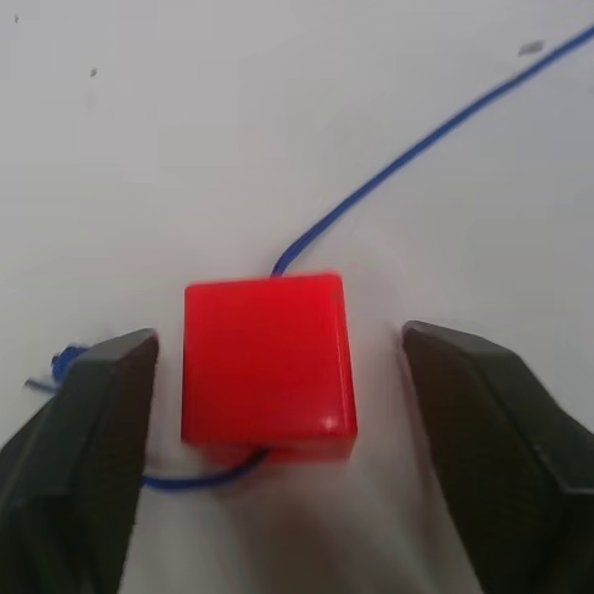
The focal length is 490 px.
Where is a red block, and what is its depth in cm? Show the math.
Location: (267, 358)
Edges: (184, 378), (350, 364)
Apparent size = √((350 - 184)² + (378 - 364)²) = 167 px
True size ≈ 3.1 cm
Depth = focal length × true size / apparent size = 490 × 3.1 / 167 = 9.1 cm
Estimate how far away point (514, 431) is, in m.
0.062
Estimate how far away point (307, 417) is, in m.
0.084
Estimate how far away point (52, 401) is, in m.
0.068
